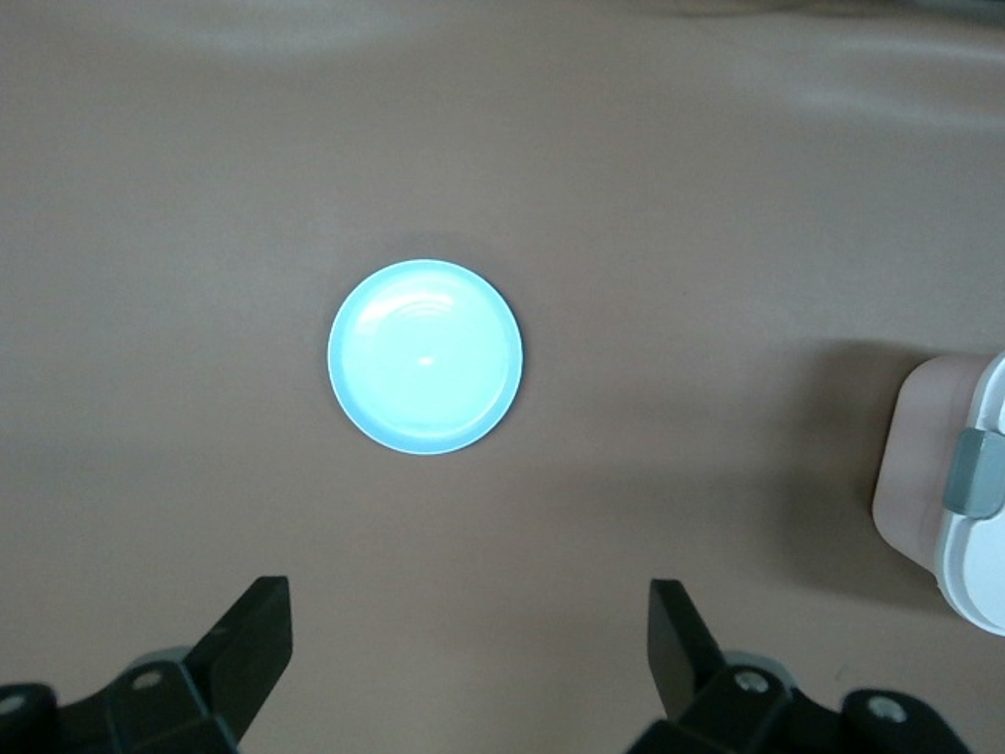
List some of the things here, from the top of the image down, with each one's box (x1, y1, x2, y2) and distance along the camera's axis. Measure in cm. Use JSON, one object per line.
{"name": "light blue plate", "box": [328, 259, 523, 454], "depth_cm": 59.1}
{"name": "white plastic food container", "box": [873, 353, 1005, 636], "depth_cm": 48.6}

